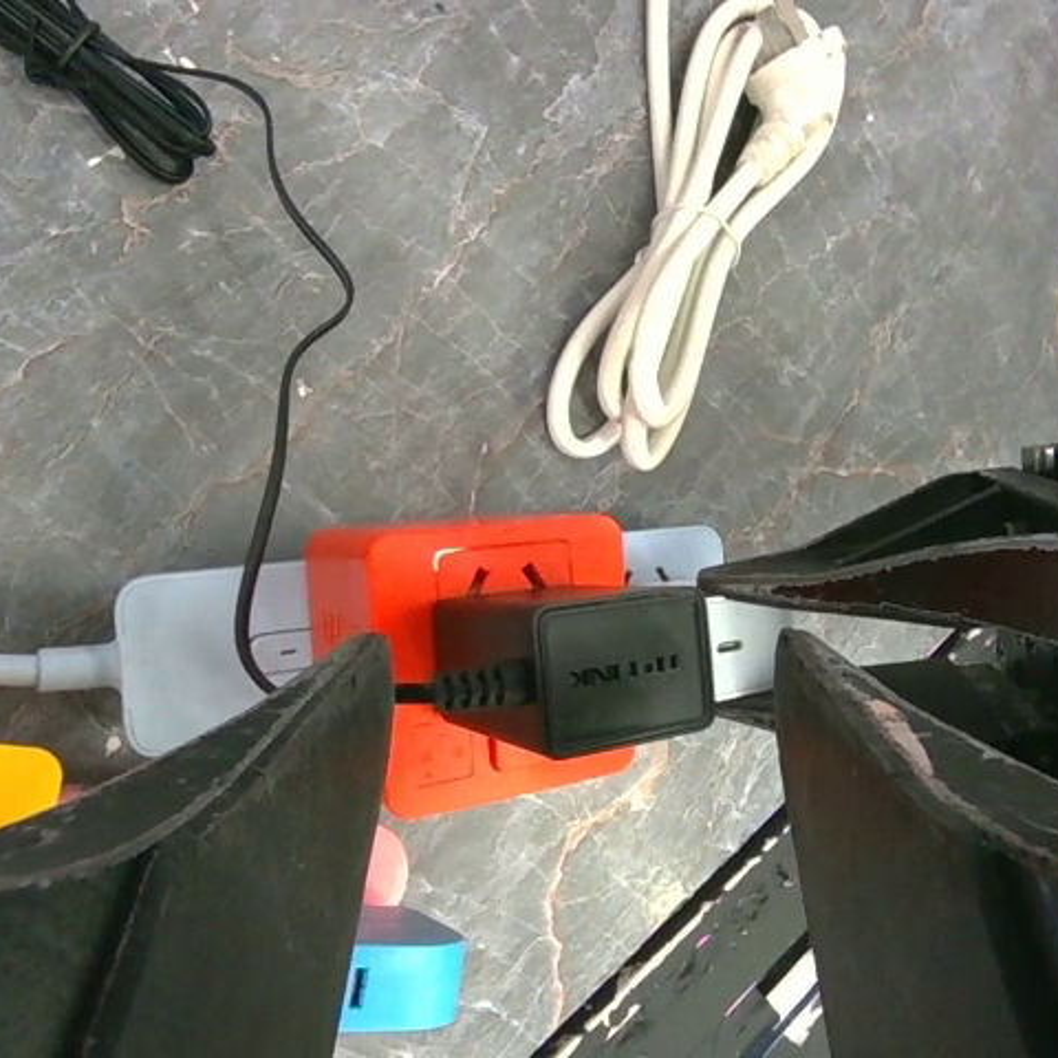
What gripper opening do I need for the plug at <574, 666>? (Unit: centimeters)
2.8 centimeters.
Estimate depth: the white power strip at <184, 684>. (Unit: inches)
9.0 inches.
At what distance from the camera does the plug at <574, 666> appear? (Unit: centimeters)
15.9 centimeters.
